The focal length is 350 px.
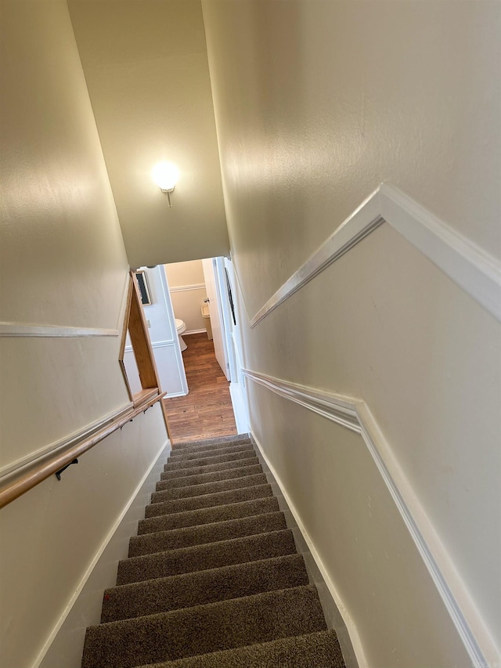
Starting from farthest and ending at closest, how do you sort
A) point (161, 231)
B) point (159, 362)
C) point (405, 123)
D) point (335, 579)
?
point (159, 362) > point (161, 231) > point (335, 579) > point (405, 123)

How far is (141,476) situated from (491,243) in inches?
108

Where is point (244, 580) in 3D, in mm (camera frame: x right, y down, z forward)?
(-27, 1136, 1593)

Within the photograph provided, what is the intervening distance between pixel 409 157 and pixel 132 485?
8.18 ft

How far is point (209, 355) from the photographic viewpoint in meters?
8.16

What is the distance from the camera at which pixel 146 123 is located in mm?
3238

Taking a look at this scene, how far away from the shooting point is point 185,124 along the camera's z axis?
3.29m

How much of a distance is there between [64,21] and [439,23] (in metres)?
3.36

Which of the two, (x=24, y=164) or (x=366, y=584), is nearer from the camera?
(x=366, y=584)

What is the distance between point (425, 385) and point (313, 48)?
31.5 inches

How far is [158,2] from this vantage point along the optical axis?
2906mm

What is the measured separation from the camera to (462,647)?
535 millimetres

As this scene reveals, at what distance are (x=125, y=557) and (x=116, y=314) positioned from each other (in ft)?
5.61

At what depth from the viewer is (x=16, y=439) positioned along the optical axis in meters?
1.17

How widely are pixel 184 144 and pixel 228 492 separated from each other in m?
3.16

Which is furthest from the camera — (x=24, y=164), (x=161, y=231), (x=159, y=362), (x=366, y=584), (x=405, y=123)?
(x=159, y=362)

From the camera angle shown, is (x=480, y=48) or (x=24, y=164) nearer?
(x=480, y=48)

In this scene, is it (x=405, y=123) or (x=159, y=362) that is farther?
(x=159, y=362)

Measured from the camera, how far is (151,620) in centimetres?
139

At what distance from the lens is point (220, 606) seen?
1420mm

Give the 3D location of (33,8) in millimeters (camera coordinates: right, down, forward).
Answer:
(-1248, -1871, 1986)

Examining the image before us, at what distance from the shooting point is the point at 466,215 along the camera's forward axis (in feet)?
1.39

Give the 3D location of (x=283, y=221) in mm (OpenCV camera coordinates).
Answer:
(125, -425, 1304)
